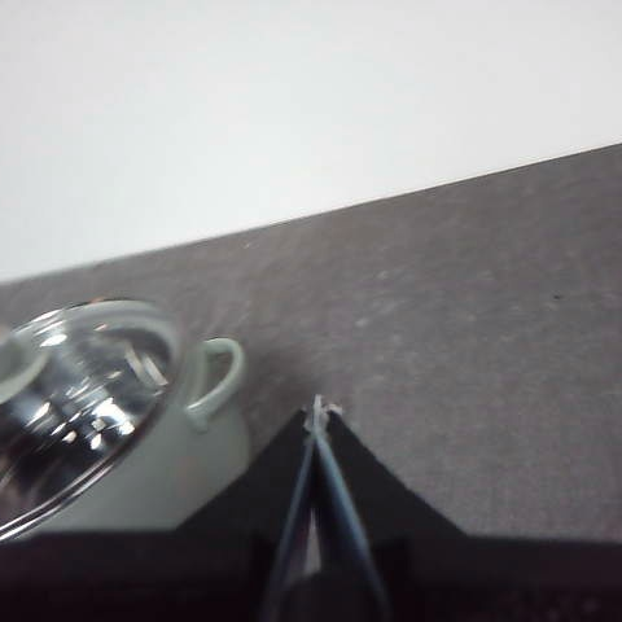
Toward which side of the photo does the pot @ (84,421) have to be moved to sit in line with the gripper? Right
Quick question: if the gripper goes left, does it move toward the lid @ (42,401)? Yep
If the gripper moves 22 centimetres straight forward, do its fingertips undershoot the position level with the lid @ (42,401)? Yep
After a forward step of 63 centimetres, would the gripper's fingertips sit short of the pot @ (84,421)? Nope
